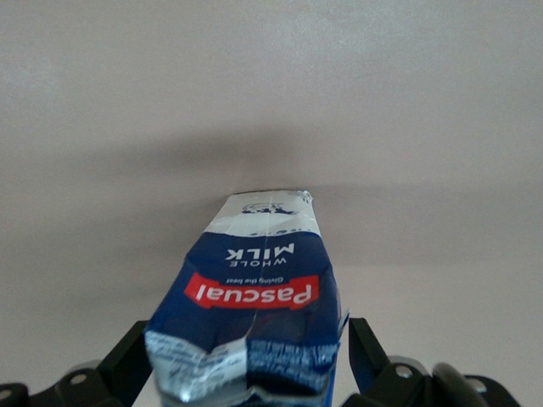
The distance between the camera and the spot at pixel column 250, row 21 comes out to 9.7 inches.
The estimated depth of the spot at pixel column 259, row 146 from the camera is 11.0 inches.
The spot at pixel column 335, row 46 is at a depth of 9.9 inches.
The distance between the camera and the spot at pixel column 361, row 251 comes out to 12.3 inches.
